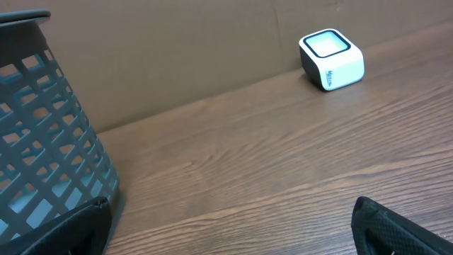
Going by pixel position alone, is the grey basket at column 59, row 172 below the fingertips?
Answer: No.
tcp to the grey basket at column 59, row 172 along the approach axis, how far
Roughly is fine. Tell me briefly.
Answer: Around 13 centimetres forward.
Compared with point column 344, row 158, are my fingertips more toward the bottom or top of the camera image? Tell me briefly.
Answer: The fingertips are nearer the bottom of the camera image than point column 344, row 158.
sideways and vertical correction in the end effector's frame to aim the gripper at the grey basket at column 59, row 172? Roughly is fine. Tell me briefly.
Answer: Move 19 centimetres left and 8 centimetres down.
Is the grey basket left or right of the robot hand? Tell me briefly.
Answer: I'd say left.
